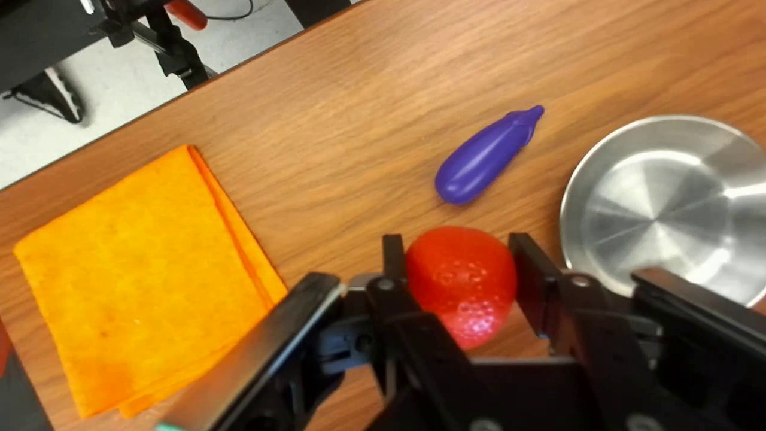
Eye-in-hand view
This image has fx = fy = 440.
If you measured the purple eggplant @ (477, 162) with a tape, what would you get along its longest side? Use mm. About 88 millimetres
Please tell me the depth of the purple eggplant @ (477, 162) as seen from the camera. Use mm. About 285 millimetres
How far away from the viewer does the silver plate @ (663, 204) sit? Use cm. About 30.3 centimetres
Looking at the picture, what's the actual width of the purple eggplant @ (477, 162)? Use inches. About 1.1 inches
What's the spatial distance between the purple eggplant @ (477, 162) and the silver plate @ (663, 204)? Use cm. About 13.6 centimetres
